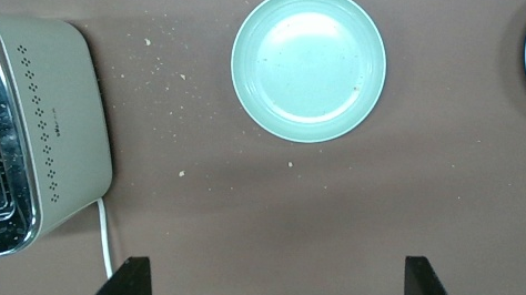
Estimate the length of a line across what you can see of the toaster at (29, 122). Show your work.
True span ≈ 24.3 cm
Edges: (29, 17), (29, 243)
Span in the image = 243 - 17 = 226 px
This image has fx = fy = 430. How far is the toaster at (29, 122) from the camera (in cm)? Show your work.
Depth = focal length × true span / span in the image = 430 × 24.3 / 226 = 46.2 cm
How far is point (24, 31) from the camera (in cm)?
44.6
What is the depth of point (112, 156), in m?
0.593
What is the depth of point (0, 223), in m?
0.421
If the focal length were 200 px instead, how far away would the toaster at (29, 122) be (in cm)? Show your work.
Depth = focal length × true span / span in the image = 200 × 24.3 / 226 = 21.5 cm
